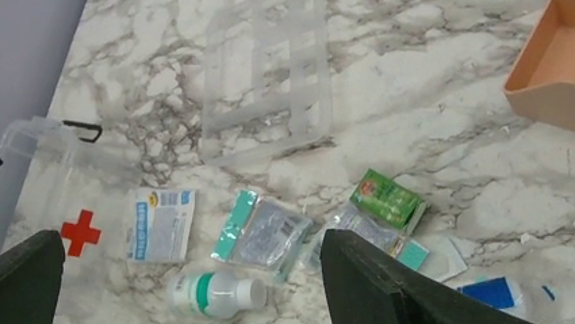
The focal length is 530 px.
The estimated length of the white bottle is ten centimetres.
Between the white bottle and the red cross, the one more in the foreground is the white bottle.
The estimated width of the white bottle is four centimetres.
